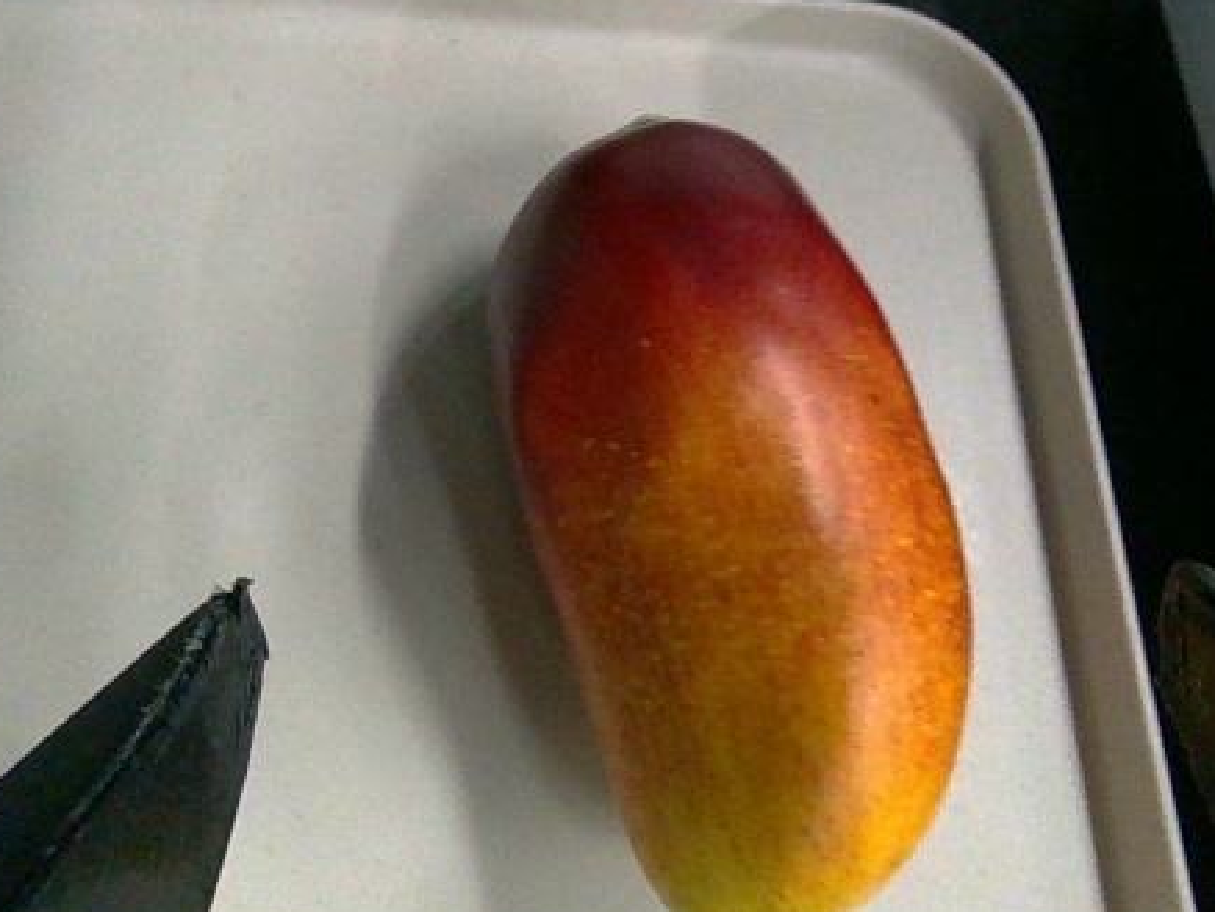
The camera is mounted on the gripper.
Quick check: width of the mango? ~53 mm
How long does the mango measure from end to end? ~105 mm
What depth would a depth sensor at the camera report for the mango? ~133 mm
